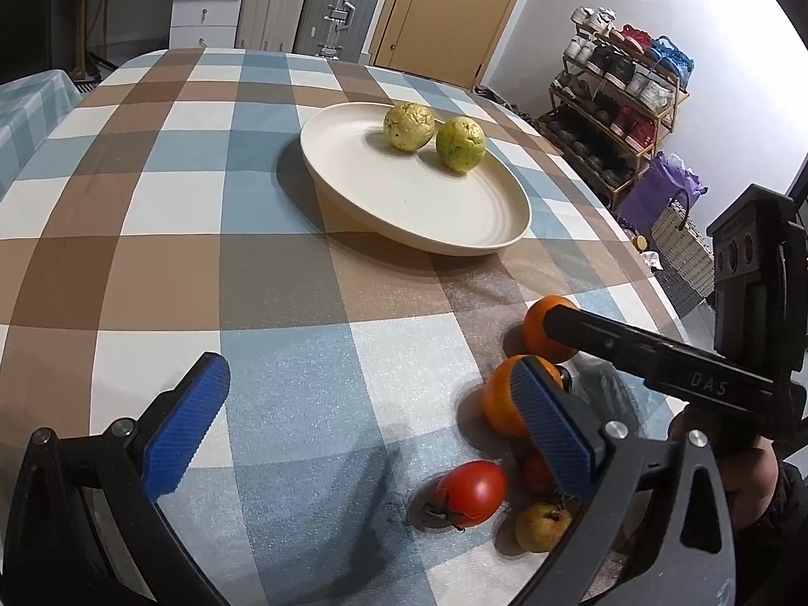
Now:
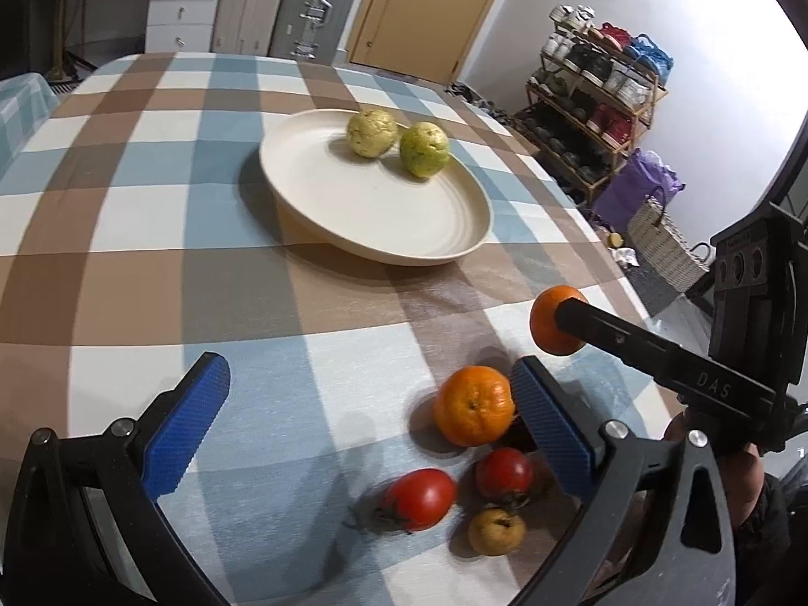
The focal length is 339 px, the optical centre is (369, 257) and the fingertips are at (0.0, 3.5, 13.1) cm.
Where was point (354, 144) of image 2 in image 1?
[392, 136]
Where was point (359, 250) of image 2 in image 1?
[405, 238]
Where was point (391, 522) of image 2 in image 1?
[441, 518]
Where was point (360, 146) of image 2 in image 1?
[399, 139]
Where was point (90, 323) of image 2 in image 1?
[118, 306]
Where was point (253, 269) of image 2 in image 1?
[295, 256]
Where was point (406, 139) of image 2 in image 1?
[443, 133]
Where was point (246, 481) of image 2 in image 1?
[287, 476]
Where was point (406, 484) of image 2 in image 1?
[456, 478]
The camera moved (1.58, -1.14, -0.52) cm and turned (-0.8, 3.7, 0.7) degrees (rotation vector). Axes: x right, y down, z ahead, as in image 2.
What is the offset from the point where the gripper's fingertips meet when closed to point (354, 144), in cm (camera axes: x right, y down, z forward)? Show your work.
In image 1: (392, 136)
Lens distortion: too large to triangulate
Depth by eye ≈ 32.7 cm
Right of the camera ≈ -1.5 cm
Down from the camera ≈ -11.5 cm
From the fingertips = (right, down, depth) - fingertips = (-1.5, -11.5, 32.7) - (0.0, 3.5, 13.1) = (-1.5, -15.0, 19.6) cm
Between the fingers? no
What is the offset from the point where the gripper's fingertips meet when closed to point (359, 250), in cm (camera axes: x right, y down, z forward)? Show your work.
In image 1: (405, 238)
Lens distortion: small
Without the rotation = (405, 238) rotated by (0.8, -3.7, -0.7) degrees = (383, 233)
Disparity in x = 383 - 359 = 24 px
Pixels from centre = 383 - 369 = 14 px
Depth = (focal length · move right - pixels from centre · move ahead) / disparity = (339 · 1.58 - 14 · (-0.52)) / 24 = (535.62 - (-7.28)) / 24 = 542.9 / 24 = 22.6 cm
Right of the camera = (x - centre x) · depth / focal length = (359 - 369) · 22.6 / 339 = -0.7 cm
Down from the camera = (y - centre y) · depth / focal length = (250 - 257) · 22.6 / 339 = -0.5 cm
From the fingertips = (right, down, depth) - fingertips = (-0.7, -0.5, 22.6) - (0.0, 3.5, 13.1) = (-0.7, -4.0, 9.5) cm
Between the fingers? no
